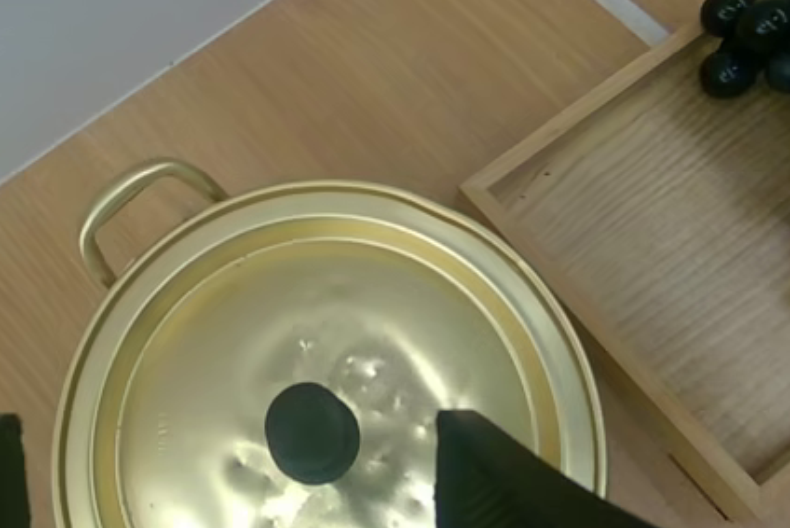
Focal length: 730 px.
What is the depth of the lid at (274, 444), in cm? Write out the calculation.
Real size ≈ 16.9 cm
Edge pixels: (56, 444), (602, 444)
Apparent size = 602 - 56 = 546 px
Depth = focal length × real size / apparent size = 730 × 16.9 / 546 = 22.6 cm
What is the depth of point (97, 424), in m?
0.235
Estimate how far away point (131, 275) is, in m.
0.245
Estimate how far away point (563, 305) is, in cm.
28.0
